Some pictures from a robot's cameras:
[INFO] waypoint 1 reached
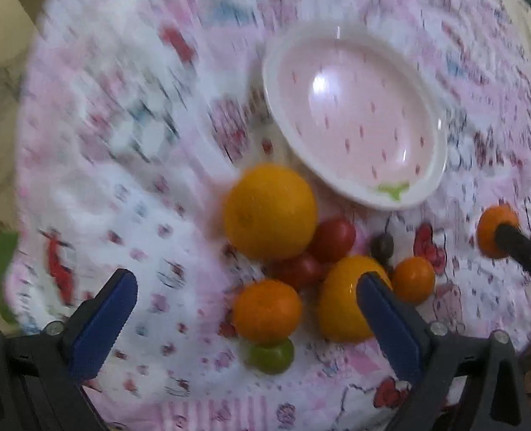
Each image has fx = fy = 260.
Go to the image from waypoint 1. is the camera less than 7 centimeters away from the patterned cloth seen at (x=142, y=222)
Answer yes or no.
no
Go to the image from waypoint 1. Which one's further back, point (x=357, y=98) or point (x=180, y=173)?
point (x=357, y=98)
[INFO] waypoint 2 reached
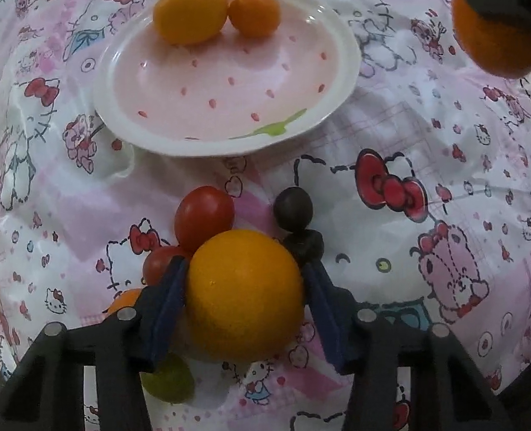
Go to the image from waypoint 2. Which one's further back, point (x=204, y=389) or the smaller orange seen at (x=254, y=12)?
the smaller orange seen at (x=254, y=12)
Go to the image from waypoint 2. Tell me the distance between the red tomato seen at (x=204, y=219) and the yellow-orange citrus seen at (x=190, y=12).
roughly 15.4 centimeters
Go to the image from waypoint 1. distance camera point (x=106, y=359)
roughly 14.0 centimeters
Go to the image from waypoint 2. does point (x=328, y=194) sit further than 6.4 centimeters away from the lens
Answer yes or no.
yes
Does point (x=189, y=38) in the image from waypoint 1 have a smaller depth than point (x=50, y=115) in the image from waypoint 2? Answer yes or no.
no
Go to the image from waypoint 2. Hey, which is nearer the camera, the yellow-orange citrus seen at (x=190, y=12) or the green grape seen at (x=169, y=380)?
the green grape
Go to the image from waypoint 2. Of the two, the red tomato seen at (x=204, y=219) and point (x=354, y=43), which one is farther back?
point (x=354, y=43)
